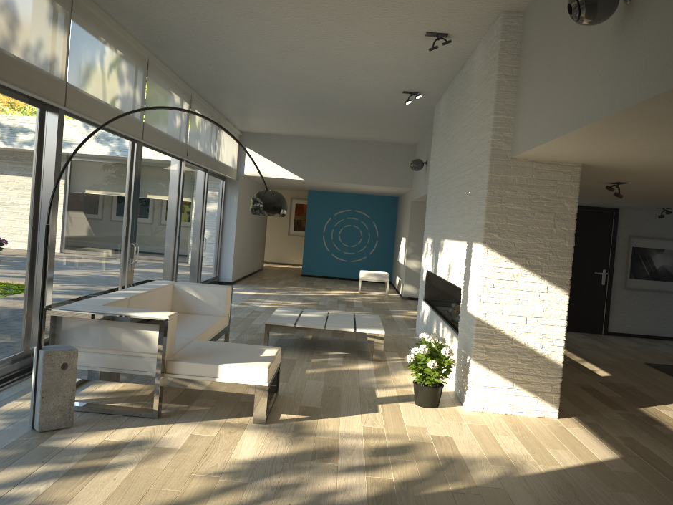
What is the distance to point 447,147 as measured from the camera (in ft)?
23.0

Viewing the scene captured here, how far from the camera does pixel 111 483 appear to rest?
10.1 feet

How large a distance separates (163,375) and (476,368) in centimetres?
232

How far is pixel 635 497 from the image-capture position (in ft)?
11.4

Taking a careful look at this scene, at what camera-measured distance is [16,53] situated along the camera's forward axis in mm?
4194

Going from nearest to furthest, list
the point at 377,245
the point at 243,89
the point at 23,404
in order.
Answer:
the point at 23,404 < the point at 243,89 < the point at 377,245

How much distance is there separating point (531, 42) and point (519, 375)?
2454mm

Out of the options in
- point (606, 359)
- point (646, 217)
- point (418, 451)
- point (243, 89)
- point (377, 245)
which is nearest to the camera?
point (418, 451)

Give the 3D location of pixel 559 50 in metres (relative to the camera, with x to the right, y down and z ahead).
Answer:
(1.34, -1.22, 3.83)

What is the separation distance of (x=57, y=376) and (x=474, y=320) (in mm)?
2943

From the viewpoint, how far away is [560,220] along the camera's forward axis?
15.8 feet

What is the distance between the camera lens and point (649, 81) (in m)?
2.61

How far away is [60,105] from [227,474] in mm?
3176

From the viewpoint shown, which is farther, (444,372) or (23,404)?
(444,372)

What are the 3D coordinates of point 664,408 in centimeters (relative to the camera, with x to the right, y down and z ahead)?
(281, 134, 550)

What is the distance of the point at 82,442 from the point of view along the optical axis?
3581 millimetres

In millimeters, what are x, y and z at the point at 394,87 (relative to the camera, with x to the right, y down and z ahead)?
(693, -1983, 7630)

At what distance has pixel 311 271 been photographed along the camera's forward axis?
16.1 metres

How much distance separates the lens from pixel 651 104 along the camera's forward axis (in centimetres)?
270

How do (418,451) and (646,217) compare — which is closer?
(418,451)

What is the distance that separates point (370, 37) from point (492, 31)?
44.9 inches

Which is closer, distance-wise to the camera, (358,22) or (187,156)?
(358,22)

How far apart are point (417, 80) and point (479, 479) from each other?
15.9 ft
